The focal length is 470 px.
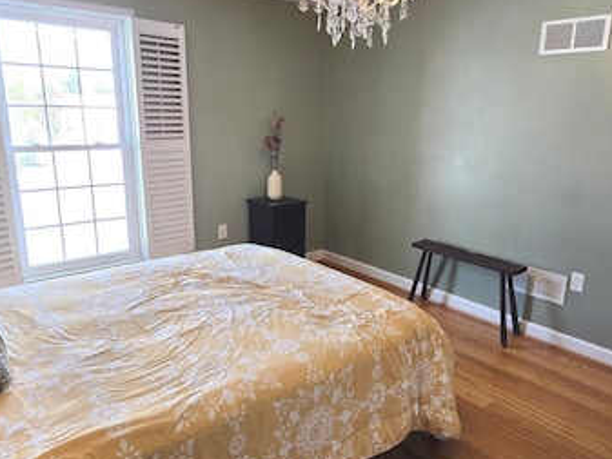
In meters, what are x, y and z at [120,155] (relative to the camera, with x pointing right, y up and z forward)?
(-1.31, 0.53, 3.42)

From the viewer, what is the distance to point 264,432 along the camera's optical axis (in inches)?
56.6

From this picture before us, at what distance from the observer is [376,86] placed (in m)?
3.87

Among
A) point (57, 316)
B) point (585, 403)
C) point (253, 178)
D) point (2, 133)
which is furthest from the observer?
point (253, 178)

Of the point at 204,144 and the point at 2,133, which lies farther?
the point at 204,144

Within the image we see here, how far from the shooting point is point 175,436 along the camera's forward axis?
1280mm

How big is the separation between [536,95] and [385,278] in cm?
192

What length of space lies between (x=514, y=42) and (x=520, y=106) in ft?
1.31

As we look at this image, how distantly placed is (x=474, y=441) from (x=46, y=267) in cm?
284

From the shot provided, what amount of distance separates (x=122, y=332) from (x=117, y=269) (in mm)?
687

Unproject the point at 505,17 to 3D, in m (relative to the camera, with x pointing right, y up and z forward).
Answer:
(1.29, 1.37, 2.96)

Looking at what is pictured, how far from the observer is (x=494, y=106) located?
10.2 ft

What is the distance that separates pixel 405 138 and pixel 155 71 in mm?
1931

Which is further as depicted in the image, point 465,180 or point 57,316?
point 465,180

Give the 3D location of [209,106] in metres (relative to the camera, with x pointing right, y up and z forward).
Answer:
(-0.74, 0.97, 3.71)

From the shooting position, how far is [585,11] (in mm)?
2597

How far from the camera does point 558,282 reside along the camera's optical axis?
2.93 metres

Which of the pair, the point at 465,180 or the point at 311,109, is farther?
the point at 311,109

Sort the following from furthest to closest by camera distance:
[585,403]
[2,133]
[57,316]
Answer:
[2,133] → [585,403] → [57,316]

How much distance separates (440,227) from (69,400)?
9.34ft

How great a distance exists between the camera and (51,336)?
1739 mm

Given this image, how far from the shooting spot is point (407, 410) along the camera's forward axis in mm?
1854

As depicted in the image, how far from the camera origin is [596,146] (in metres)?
2.66
